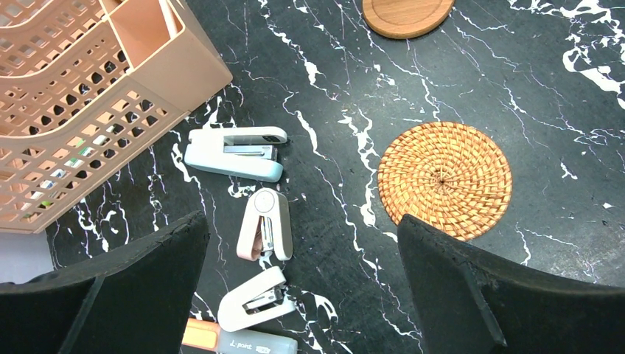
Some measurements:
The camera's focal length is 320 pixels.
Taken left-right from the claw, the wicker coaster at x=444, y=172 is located 119 mm right.
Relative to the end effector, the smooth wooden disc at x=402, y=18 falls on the right.
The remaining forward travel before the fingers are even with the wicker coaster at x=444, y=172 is 96 mm.
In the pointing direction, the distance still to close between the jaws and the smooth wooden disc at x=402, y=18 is 240 mm.
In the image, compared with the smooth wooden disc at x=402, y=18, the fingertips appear lower.
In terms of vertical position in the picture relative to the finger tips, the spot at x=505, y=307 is further down.
